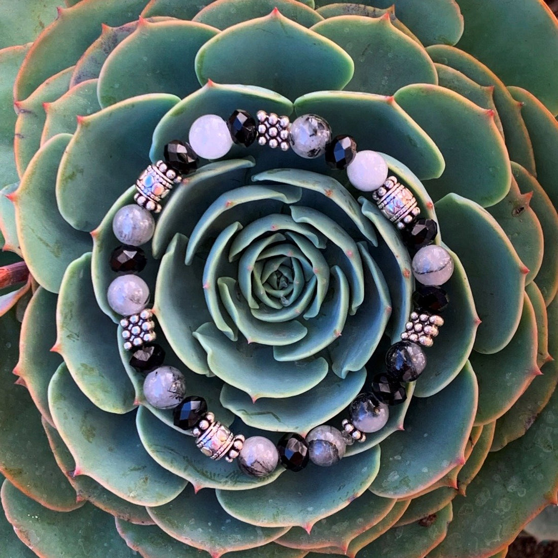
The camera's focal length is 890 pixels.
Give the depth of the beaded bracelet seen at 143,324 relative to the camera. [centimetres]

Looks like 17.0 cm.

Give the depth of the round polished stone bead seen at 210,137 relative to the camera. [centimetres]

Looks like 16.2 cm.

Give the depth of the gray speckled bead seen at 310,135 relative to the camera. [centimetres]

Looks like 16.1 cm.

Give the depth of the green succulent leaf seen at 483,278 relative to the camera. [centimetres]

Looks like 16.9 cm.

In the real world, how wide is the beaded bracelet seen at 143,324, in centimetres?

About 6.8 cm across.

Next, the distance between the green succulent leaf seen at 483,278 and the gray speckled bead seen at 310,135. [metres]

It comes to 0.043 m.

